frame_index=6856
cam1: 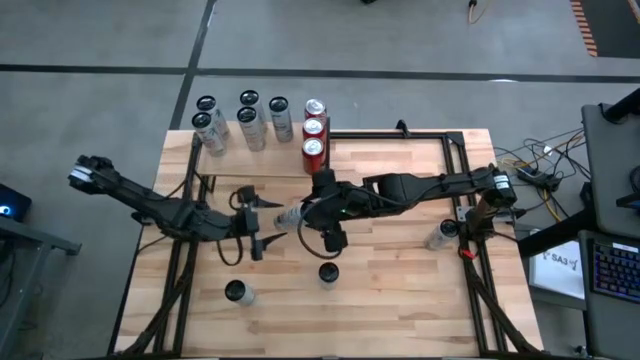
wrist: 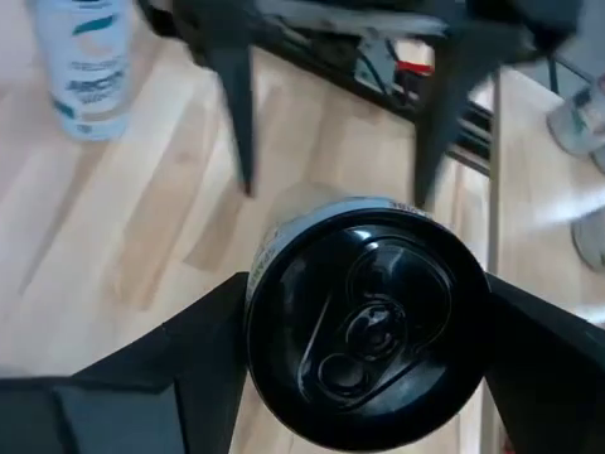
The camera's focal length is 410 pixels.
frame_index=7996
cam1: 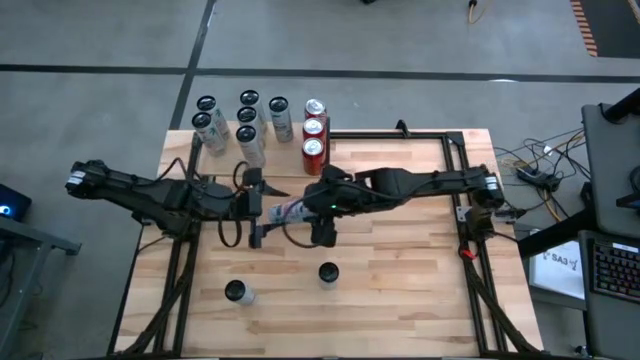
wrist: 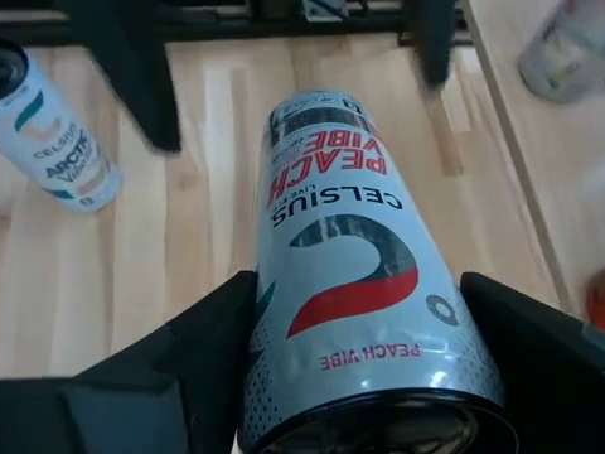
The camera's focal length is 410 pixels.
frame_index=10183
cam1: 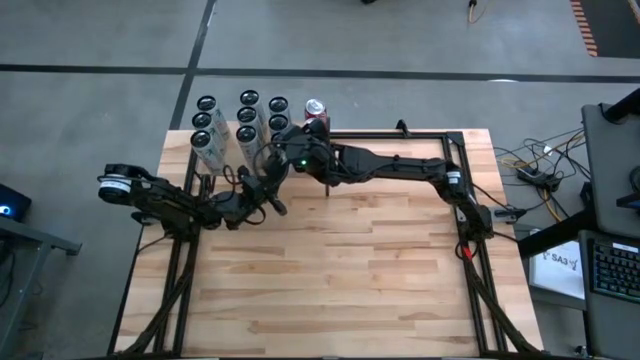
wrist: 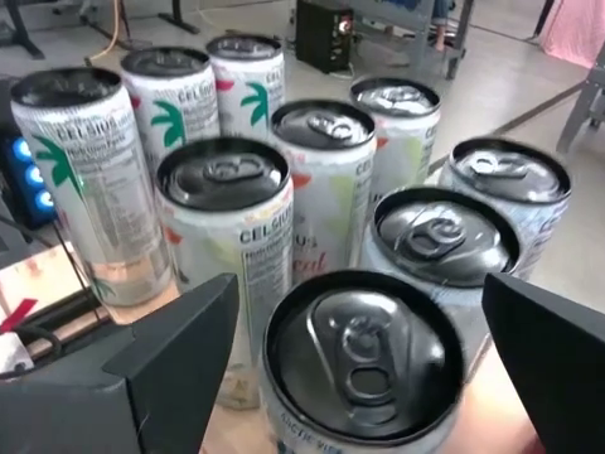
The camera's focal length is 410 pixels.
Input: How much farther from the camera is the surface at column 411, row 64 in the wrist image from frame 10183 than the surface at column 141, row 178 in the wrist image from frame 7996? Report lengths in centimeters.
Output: 269.8 cm
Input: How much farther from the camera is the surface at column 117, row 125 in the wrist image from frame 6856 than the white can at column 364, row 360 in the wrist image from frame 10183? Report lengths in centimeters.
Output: 26.5 cm
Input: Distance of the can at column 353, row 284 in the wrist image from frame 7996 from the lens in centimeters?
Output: approximately 7.9 cm
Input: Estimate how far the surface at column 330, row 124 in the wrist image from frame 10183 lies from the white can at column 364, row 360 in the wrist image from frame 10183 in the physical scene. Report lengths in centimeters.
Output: approximately 13.4 cm
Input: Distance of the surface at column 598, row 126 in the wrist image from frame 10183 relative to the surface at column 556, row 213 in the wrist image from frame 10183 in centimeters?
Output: approximately 328.6 cm
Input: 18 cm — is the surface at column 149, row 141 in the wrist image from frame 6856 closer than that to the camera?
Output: no
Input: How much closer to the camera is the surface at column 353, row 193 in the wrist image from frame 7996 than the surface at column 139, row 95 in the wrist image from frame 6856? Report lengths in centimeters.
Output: 31.1 cm
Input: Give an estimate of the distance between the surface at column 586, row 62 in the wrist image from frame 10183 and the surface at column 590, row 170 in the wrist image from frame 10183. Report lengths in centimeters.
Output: approximately 200.1 cm
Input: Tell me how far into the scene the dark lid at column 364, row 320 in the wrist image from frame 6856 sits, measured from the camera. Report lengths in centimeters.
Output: approximately 8.6 cm
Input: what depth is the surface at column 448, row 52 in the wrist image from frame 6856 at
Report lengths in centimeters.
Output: approximately 16.2 cm
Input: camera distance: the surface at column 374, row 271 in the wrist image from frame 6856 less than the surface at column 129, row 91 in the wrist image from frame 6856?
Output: yes
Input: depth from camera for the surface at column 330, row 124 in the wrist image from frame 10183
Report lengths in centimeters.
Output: approximately 20.9 cm
